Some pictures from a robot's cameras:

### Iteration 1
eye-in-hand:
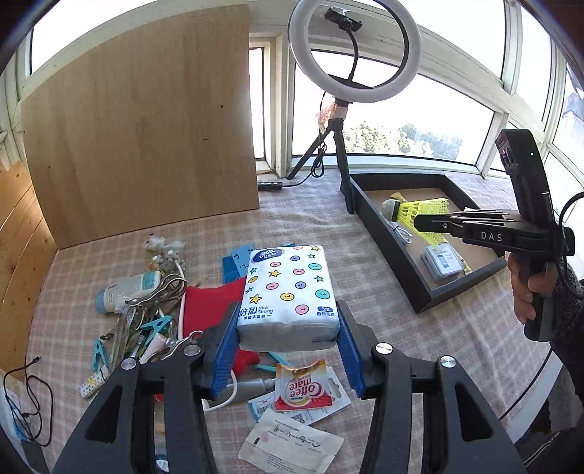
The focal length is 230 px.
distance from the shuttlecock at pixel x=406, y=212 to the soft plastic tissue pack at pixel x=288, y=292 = 7.3 inches
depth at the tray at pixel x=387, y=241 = 13.7 inches

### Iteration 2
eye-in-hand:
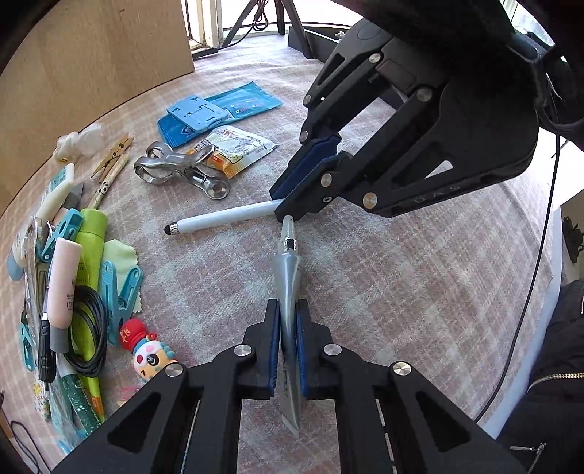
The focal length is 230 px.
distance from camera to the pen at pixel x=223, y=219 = 5.5 inches
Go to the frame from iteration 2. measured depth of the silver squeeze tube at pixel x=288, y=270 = 4.5 inches
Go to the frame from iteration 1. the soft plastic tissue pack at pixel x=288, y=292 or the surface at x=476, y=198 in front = the soft plastic tissue pack at pixel x=288, y=292
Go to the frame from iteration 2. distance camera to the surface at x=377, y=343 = 4.9 inches
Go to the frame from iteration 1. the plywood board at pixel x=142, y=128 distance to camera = 11.2 inches
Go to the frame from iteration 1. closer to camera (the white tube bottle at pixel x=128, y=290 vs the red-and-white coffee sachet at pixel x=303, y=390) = the red-and-white coffee sachet
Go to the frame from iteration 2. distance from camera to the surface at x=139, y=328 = 4.1 inches
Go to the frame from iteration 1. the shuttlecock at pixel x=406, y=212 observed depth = 8.9 inches
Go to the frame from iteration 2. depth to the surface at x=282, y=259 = 4.6 inches
